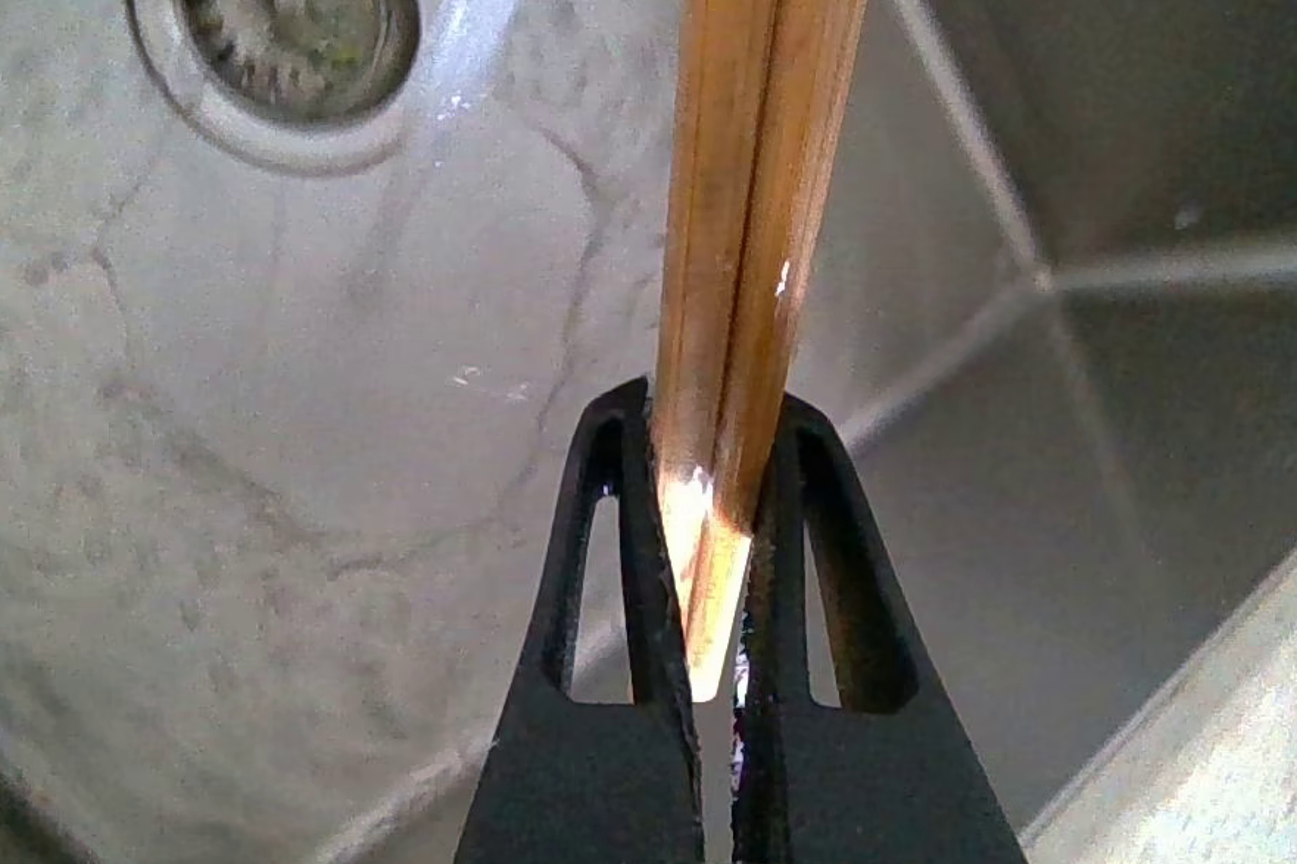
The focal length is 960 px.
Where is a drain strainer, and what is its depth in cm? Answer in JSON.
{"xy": [280, 2], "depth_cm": 36.4}
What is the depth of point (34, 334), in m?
0.337
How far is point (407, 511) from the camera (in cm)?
38.3
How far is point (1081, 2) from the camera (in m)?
0.366
